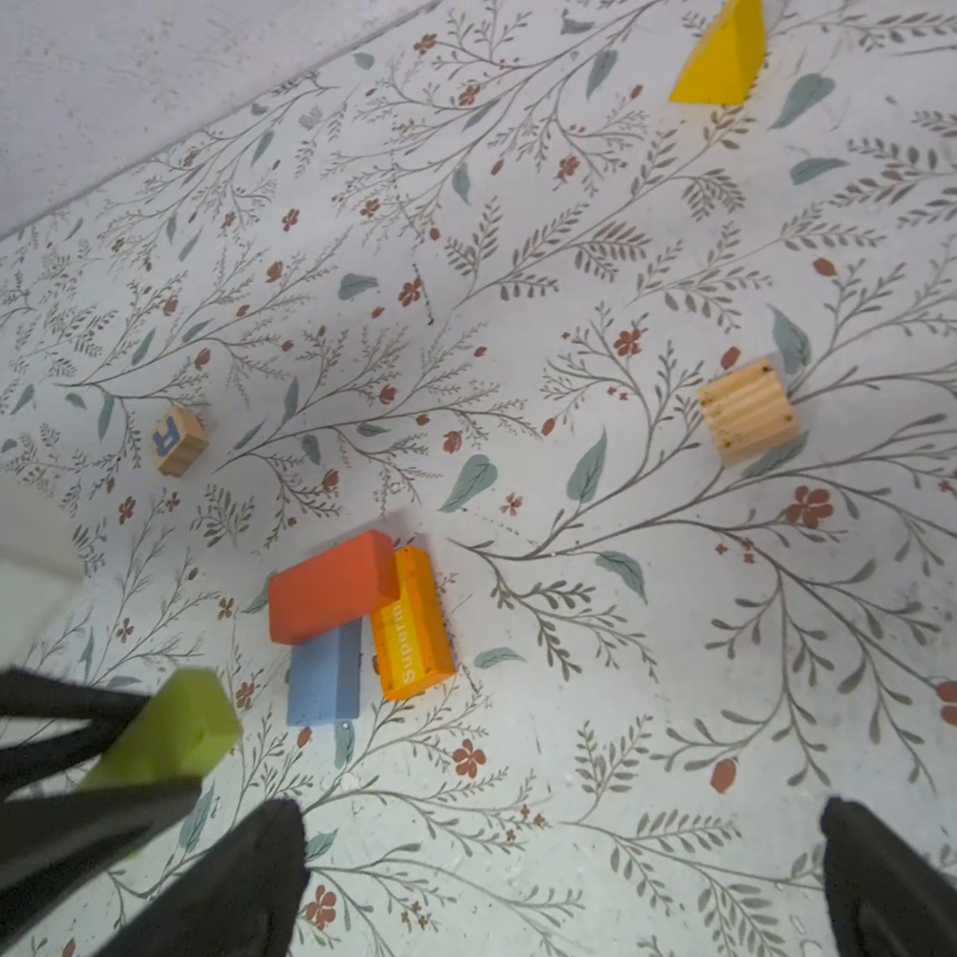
- Suppose the planner mirrors the frame horizontally. Which side, right or left, holds the lime-green block located at x=181, y=736?
= right
- From the camera's view, which way should the lime-green block located at x=181, y=736 not be slid if it is meant to get closer to the orange block located at x=341, y=585 sideways: right or left?
= left
